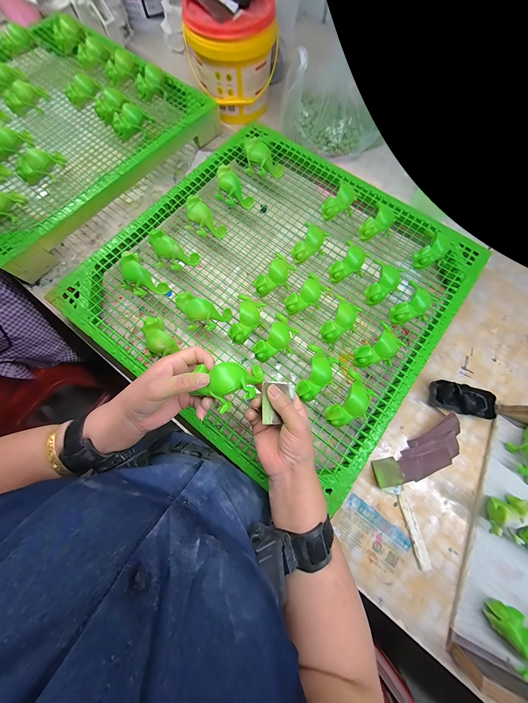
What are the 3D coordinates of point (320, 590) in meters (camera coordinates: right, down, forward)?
(0.058, 0.242, 0.225)

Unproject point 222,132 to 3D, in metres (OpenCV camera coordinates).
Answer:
(-0.113, -0.595, 0.604)

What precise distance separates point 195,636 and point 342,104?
889 mm

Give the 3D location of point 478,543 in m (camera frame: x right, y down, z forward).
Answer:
(0.349, 0.314, 0.363)

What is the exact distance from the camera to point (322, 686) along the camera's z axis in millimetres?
191

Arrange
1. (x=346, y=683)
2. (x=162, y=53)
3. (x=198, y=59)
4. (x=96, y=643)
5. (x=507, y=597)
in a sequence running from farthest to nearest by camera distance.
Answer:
(x=162, y=53)
(x=198, y=59)
(x=507, y=597)
(x=346, y=683)
(x=96, y=643)

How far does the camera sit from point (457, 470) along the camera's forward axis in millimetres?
398

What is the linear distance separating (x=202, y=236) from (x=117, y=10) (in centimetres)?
87.3

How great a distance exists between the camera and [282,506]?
25.7 centimetres

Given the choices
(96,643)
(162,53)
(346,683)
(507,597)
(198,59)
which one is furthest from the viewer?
(162,53)

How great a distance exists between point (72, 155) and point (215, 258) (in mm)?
426

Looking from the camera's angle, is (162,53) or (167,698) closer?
(167,698)

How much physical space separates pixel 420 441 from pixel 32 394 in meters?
1.071

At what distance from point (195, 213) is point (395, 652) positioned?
77.45 inches

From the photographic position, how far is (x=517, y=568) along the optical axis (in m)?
0.353

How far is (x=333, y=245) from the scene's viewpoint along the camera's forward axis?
46.3 cm

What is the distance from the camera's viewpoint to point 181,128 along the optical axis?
526 mm

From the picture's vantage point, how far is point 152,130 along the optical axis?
20.29 inches

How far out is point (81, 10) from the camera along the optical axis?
0.639m

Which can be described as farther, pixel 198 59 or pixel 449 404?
pixel 198 59

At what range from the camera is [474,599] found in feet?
1.145

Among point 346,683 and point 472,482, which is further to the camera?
point 472,482

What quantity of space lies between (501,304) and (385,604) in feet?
1.978
